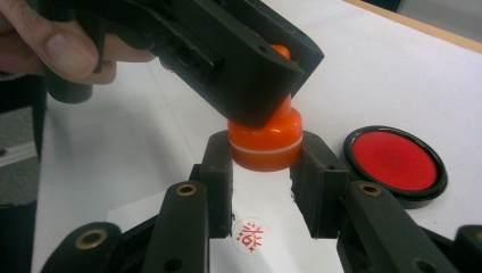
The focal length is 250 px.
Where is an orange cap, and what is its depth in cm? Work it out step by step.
Location: (266, 146)
Endpoints: (233, 155), (302, 125)
Apparent size = √((302 - 233)² + (155 - 125)²) = 75 px
True size ≈ 2.2 cm
Distance = focal length · true size / apparent size = 250 · 2.2 / 75 = 7.3 cm
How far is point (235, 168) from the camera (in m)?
0.18
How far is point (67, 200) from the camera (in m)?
0.17
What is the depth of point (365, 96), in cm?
25.0
